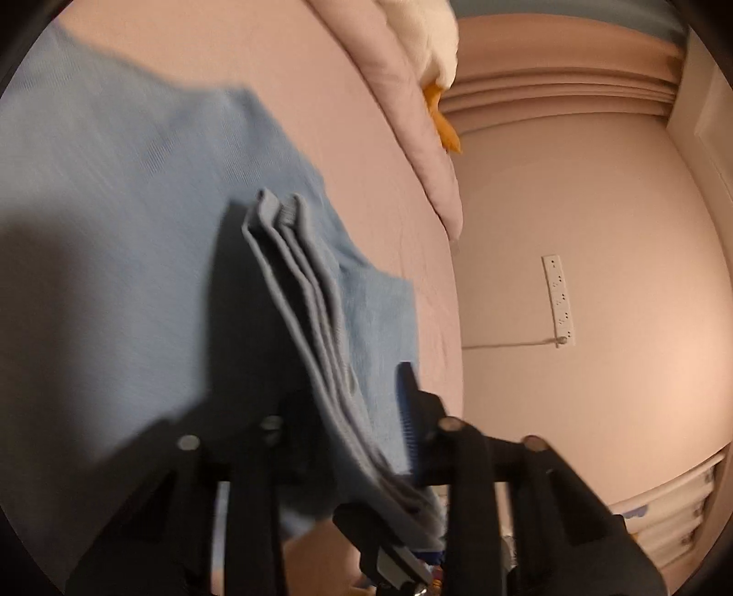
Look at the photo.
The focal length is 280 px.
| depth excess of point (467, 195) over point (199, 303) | 1.21 meters |
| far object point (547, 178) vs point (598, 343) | point (547, 178) |
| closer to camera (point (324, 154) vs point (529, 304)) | point (324, 154) |
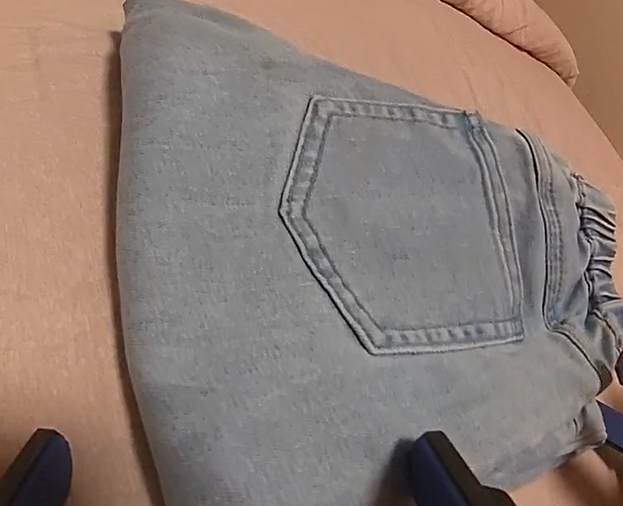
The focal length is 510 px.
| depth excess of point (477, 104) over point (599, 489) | 0.20 meters |
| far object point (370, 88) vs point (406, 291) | point (370, 88) |
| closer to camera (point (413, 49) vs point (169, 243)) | point (169, 243) |
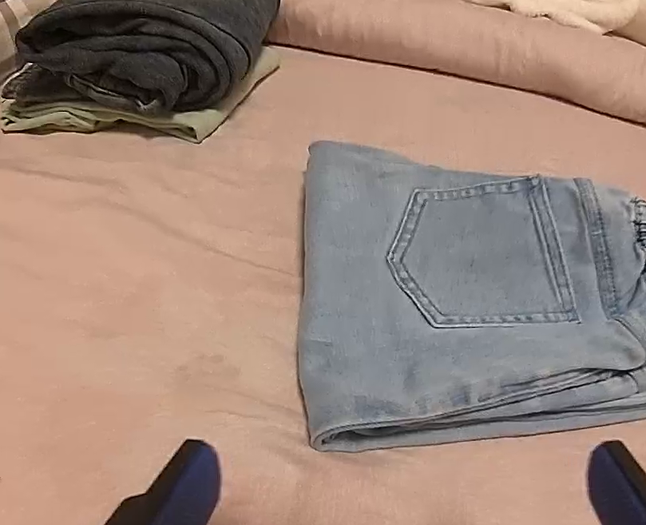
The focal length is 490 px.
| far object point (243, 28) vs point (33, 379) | point (243, 28) |
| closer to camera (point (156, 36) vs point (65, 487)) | point (65, 487) |
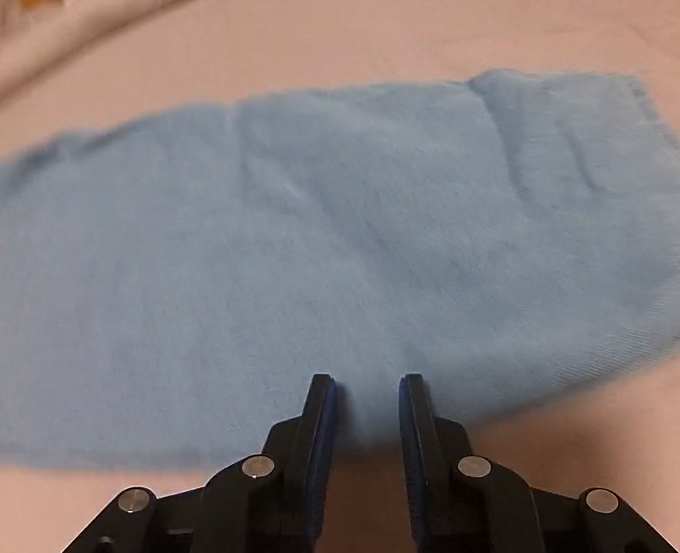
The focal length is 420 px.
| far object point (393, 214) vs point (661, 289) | point (393, 214) |
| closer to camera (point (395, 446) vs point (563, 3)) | point (395, 446) |
